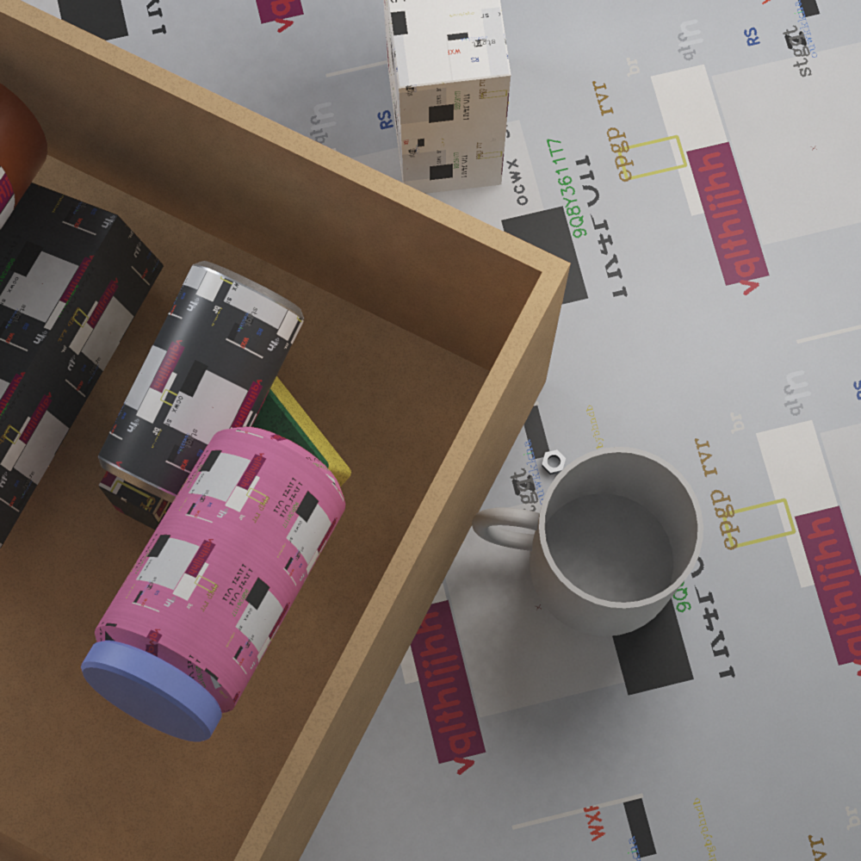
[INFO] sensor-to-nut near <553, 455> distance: 44 inches
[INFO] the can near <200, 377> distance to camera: 37 inches
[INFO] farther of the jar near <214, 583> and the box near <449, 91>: The box
